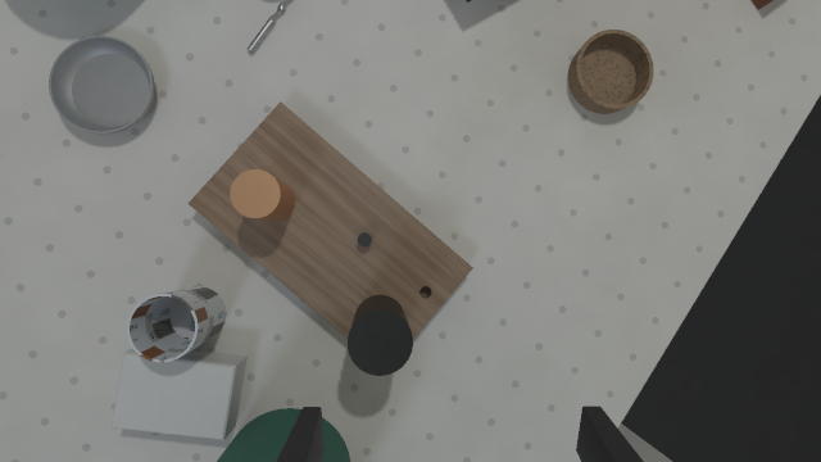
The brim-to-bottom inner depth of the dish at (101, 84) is 1.0 centimeters.
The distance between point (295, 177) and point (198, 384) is 14.1 centimeters.
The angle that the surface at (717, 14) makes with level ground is 0 degrees.
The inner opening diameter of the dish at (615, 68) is 5.0 centimeters.
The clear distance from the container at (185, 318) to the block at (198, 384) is 0.5 centimeters.
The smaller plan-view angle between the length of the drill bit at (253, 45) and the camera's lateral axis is 56 degrees.
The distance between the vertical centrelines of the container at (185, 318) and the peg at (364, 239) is 12.2 centimeters.
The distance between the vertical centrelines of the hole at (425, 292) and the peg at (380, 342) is 3.5 centimeters.
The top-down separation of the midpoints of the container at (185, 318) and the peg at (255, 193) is 9.2 centimeters.
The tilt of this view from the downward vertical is 5 degrees.
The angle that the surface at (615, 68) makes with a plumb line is 90 degrees.
